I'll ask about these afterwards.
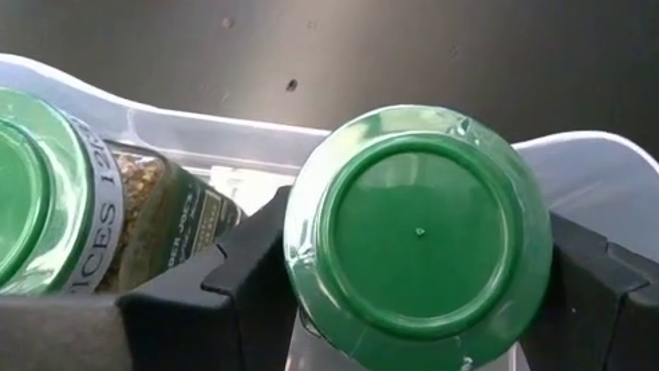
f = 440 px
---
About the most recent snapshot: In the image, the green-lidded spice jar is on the left.
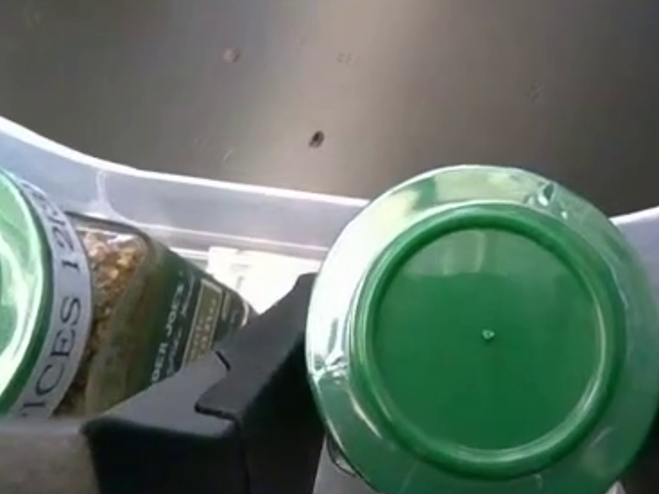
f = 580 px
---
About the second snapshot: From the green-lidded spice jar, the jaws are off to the right as seen in the photo.
